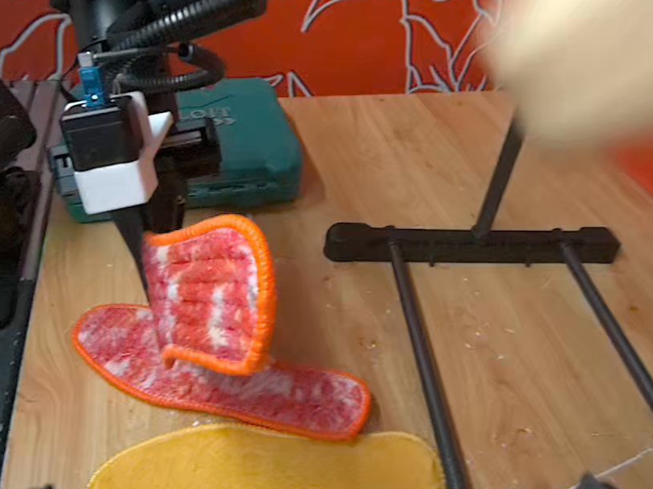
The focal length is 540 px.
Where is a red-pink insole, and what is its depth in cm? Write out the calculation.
Location: (303, 401)
Endpoints: (73, 330), (361, 426)
Span in pixels = √((361 - 73)² + (426 - 330)²) = 304 px
Real span ≈ 23.9 cm
Distance = focal length × real span / span in pixels = 540 × 23.9 / 304 = 42.5 cm
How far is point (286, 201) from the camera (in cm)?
60.1
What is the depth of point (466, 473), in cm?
39.1
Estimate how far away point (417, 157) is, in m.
0.703
